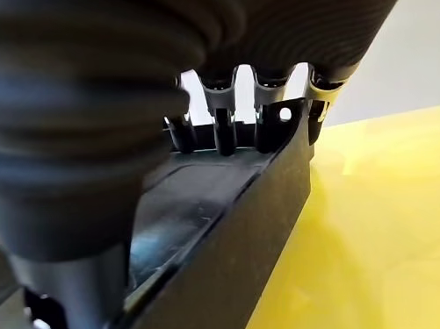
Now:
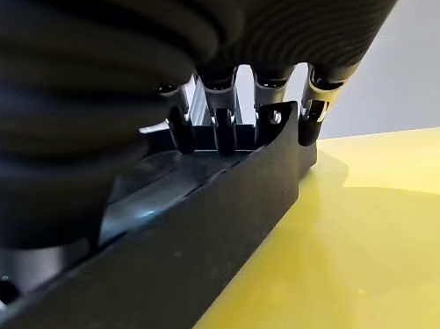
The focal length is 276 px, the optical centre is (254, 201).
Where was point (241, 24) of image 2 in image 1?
on the gripper
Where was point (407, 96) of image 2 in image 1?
[352, 89]
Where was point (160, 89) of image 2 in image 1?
on the gripper
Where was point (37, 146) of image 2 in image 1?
on the gripper
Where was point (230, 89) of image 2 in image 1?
on the gripper
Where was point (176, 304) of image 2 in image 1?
on the gripper
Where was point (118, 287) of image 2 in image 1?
on the gripper
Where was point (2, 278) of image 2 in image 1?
on the gripper
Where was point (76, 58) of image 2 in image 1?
on the gripper
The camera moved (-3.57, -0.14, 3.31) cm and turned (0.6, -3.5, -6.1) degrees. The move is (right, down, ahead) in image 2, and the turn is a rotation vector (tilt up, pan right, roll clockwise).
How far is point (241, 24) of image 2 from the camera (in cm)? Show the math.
Same point in image 1: it moves with the camera, so can't triangulate
Estimated depth ≈ 6.3 cm
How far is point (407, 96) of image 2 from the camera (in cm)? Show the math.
Same point in image 1: (352, 89)
Lens distortion: small
Corrected for the turn = (352, 89) rotated by (-0.6, 3.5, 6.1) degrees = (383, 102)
Disparity in x = 383 − 407 = -24 px
Pixels from centre = 383 − 254 = 129 px
Depth = (focal length × move right − pixels from centre × move ahead) ÷ disparity = (276 × (-3.57) − 129 × 3.31) ÷ (-24) = (-985.32 − 426.99) ÷ (-24) = -1412.31 ÷ (-24) = 58.8 cm
